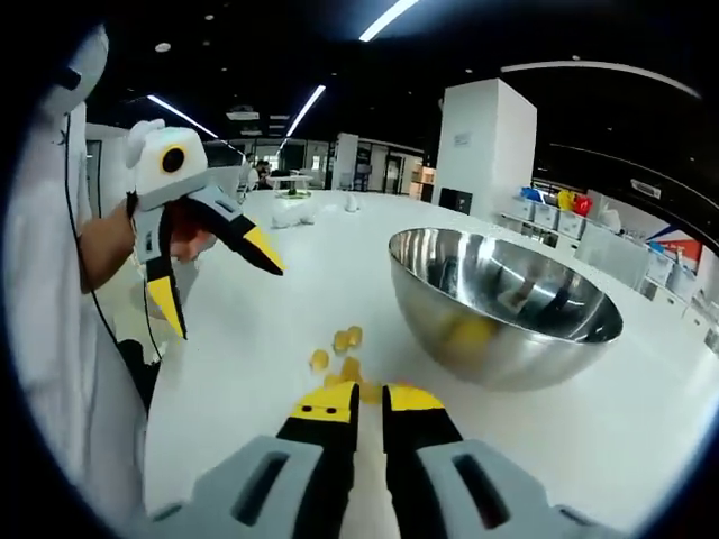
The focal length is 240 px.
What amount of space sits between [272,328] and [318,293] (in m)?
0.082

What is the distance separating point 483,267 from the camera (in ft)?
0.720

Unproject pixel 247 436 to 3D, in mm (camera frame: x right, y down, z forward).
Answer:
(-72, 98, 100)

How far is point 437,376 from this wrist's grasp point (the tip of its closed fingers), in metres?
0.066

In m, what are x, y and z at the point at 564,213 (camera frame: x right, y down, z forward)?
(1.841, -0.534, 1.642)

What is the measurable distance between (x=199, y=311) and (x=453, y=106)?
3649 millimetres

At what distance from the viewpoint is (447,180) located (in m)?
2.924

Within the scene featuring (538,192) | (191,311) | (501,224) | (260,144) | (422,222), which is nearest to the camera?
(191,311)

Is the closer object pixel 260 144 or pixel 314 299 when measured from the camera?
pixel 314 299

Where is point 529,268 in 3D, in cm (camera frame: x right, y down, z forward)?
(16.0, -0.1, 20.0)

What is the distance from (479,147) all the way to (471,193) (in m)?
0.605

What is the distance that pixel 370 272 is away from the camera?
34.7 cm

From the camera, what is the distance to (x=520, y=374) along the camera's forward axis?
0.093 metres

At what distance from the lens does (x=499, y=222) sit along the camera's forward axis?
250.0cm

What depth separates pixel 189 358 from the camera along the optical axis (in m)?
0.140

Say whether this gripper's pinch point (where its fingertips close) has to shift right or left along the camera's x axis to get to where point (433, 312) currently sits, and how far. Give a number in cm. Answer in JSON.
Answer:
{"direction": "right", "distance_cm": 2.0}

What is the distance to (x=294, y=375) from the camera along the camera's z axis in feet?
0.509

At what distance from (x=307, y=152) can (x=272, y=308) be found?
21.358ft

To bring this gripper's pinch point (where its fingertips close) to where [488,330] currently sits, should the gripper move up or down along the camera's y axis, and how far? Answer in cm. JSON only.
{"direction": "up", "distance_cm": 2.9}

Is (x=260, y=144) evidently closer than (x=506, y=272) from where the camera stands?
No

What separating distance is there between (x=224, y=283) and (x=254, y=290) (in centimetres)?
4.7

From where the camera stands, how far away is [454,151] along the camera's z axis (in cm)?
275.2

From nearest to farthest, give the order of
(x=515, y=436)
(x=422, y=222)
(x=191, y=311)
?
(x=515, y=436), (x=191, y=311), (x=422, y=222)

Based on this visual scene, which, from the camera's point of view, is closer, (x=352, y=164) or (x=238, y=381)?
(x=238, y=381)

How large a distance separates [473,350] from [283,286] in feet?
0.763

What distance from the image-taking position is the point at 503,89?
1.942 m

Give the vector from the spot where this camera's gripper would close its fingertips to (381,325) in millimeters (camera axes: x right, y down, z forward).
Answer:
(0, -1, 101)
